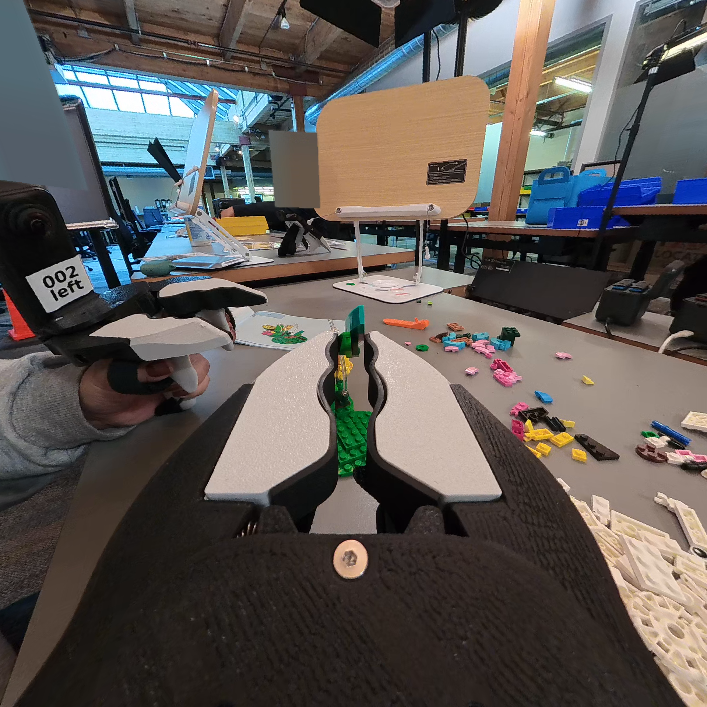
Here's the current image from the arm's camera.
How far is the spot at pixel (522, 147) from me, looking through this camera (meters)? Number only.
2.48
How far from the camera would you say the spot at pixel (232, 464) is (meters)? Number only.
0.07
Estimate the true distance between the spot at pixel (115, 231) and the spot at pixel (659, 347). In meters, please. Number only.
3.93
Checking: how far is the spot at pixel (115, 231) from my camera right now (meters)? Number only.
2.93
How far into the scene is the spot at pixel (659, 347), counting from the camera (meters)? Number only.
0.37
